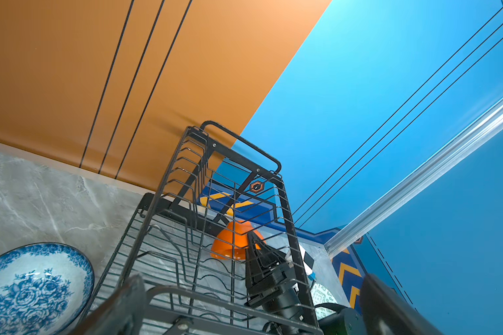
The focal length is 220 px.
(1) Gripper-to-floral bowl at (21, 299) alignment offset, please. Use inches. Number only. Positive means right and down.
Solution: -12.0, 7.8
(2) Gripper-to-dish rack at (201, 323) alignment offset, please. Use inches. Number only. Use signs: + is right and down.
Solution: -1.6, 4.0
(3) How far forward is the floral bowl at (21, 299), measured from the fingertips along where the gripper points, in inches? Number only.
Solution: 5.0
